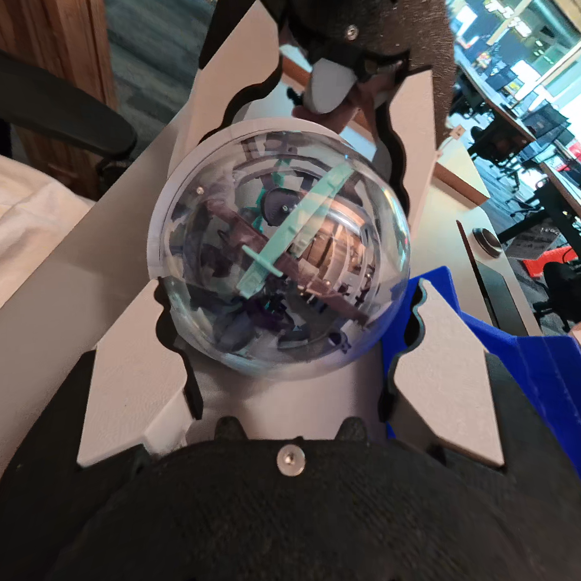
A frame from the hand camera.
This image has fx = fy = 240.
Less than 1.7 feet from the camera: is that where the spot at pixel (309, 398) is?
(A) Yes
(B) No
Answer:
A
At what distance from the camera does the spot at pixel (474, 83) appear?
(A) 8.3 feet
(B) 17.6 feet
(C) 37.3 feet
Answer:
A
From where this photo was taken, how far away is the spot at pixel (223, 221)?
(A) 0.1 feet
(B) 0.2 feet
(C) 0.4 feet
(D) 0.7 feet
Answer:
C
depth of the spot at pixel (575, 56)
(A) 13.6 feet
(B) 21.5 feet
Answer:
A
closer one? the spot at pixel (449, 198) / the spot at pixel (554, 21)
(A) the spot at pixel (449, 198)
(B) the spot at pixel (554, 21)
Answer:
A
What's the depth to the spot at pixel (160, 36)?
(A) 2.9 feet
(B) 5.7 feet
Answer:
B
